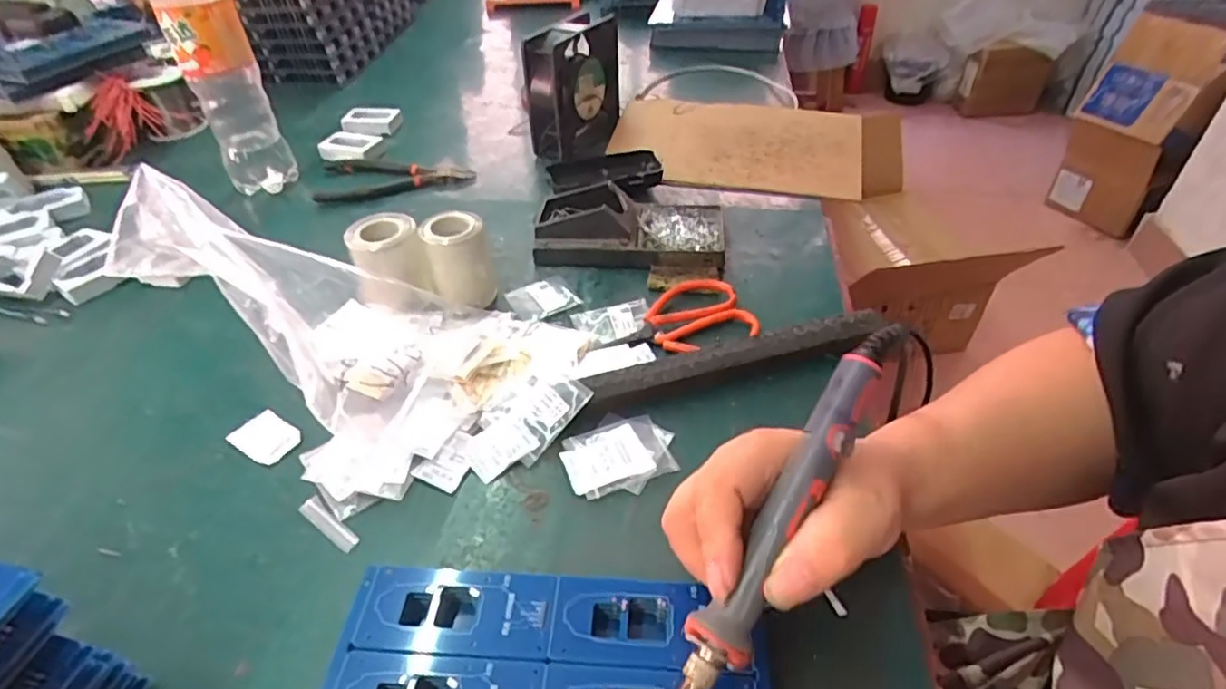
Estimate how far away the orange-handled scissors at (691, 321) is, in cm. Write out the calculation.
Edges: (602, 346), (746, 309)
True size across the line of sight ≈ 10.9 cm
Size in the image = √((746 - 602)² + (346 - 309)²) = 149 px
Focal length ≈ 640 px
Depth = focal length · true size / size in the image = 640 · 10.9 / 149 = 46.8 cm
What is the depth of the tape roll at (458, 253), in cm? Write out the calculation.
Edges: (448, 210), (474, 308)
True size across the line of sight ≈ 7.8 cm
Size in the image = √((474 - 448)² + (308 - 210)²) = 101 px
Depth = focal length · true size / size in the image = 640 · 7.8 / 101 = 49.4 cm
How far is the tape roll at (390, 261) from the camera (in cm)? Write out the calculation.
Edges: (375, 213), (403, 309)
True size across the line of sight ≈ 7.6 cm
Size in the image = √((403 - 375)² + (309 - 213)²) = 100 px
Depth = focal length · true size / size in the image = 640 · 7.6 / 100 = 48.6 cm
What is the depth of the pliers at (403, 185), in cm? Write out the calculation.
Edges: (316, 192), (472, 181)
True size across the line of sight ≈ 16.0 cm
Size in the image = √((472 - 316)² + (192 - 181)²) = 156 px
Depth = focal length · true size / size in the image = 640 · 16.0 / 156 = 65.6 cm
